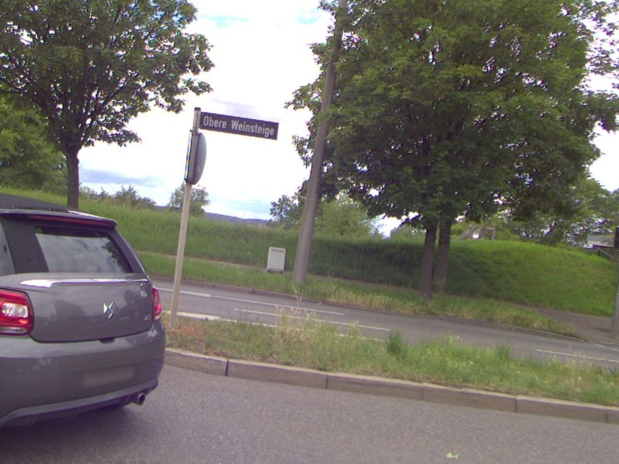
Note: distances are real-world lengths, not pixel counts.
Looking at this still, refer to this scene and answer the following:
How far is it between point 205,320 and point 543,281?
800 inches

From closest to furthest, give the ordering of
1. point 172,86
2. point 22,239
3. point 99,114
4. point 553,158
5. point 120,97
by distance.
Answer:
point 22,239 < point 172,86 < point 99,114 < point 120,97 < point 553,158

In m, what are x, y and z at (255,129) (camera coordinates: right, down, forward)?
(-0.65, -1.16, 6.90)

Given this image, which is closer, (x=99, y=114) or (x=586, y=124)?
(x=99, y=114)

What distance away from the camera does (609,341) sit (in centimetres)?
1703

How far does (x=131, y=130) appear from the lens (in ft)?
51.2

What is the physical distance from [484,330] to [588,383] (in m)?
7.09

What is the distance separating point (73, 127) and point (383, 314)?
901 centimetres

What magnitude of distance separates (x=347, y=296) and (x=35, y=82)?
32.0ft

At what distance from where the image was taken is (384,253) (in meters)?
25.1

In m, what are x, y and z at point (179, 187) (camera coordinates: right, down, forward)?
(-14.89, -4.85, 65.69)

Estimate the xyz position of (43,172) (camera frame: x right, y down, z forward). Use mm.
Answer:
(-25685, -5582, 53982)

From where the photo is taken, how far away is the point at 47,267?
296 centimetres

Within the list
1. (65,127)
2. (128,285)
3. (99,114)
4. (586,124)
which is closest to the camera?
(128,285)

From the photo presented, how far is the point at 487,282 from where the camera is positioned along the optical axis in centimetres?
2496

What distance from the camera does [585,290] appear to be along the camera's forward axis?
26374 mm

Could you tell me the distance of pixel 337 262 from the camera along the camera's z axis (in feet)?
75.7

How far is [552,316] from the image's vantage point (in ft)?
67.6

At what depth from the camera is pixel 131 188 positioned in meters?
61.5

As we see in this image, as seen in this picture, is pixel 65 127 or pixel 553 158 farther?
pixel 553 158

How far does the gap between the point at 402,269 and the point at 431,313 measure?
8273 millimetres

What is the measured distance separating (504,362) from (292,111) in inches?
476

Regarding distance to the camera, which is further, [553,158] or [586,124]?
[586,124]
